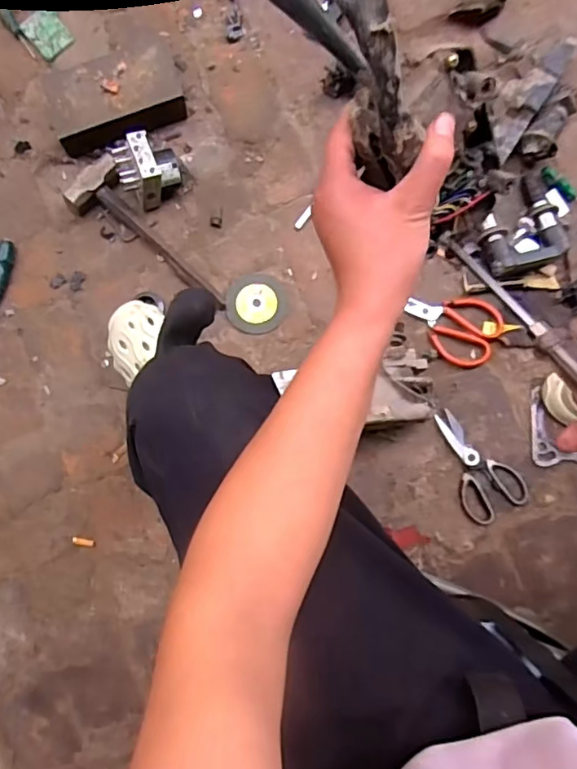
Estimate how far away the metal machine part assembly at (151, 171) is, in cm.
90.4
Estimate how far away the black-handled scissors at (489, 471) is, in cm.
83.9
